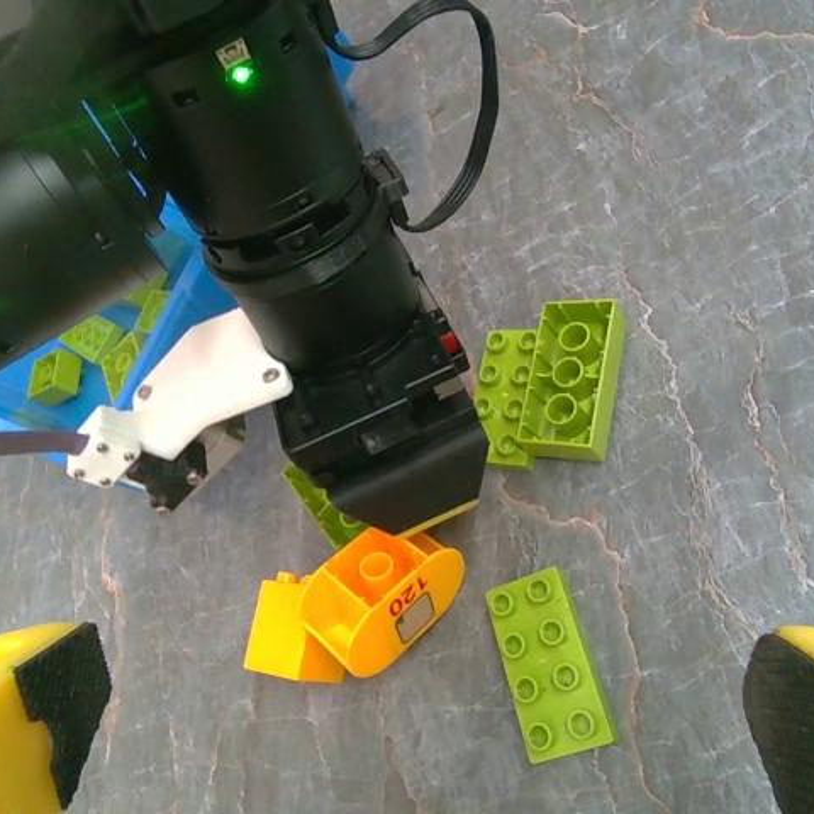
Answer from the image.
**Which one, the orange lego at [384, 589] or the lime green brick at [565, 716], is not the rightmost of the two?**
the orange lego

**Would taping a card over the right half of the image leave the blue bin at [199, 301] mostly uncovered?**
yes

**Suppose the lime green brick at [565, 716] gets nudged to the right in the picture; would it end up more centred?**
no

